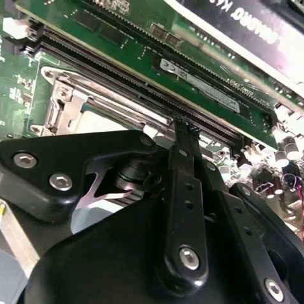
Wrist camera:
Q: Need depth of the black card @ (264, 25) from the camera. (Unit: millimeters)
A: 53 mm
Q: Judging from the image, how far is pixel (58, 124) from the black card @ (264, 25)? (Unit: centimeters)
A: 15.4 cm
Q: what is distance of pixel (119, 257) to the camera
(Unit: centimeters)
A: 6.3 cm
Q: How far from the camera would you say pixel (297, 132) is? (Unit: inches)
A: 6.2 in
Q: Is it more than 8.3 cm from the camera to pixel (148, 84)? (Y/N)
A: Y
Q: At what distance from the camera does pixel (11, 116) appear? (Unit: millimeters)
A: 188 mm
